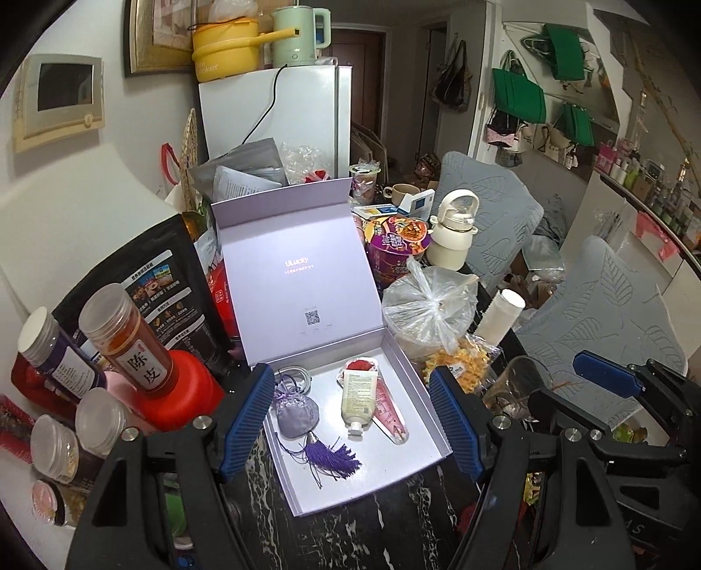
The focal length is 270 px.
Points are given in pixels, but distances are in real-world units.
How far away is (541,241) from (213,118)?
197.4 cm

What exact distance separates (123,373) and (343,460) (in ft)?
0.960

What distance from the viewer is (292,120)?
74.1 cm

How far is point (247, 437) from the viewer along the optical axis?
82mm

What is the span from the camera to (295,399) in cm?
35.0

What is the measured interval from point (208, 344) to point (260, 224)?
20.3cm

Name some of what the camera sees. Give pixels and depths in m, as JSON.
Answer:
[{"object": "bench", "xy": [394, 526], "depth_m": 0.256}, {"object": "tube", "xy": [359, 399], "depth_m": 0.371}, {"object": "tasselled sachet", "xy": [296, 417], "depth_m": 0.337}, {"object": "open gift box", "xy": [373, 478], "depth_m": 0.305}, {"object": "knotted plastic bag", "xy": [430, 307], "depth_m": 0.395}]

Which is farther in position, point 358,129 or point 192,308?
point 358,129

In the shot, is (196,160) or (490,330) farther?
(196,160)

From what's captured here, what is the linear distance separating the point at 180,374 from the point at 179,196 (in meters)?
0.443

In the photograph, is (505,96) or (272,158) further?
(505,96)

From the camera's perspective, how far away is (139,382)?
194 millimetres

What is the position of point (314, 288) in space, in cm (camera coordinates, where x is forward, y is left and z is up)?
(40.5, 5.2, 1.3)

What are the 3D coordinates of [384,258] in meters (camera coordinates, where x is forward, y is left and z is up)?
(0.507, -0.068, 0.072)

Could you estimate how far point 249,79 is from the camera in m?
0.593

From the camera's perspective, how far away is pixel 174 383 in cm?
23.5

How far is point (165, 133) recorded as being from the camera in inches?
21.02

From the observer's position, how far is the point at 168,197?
0.474 m
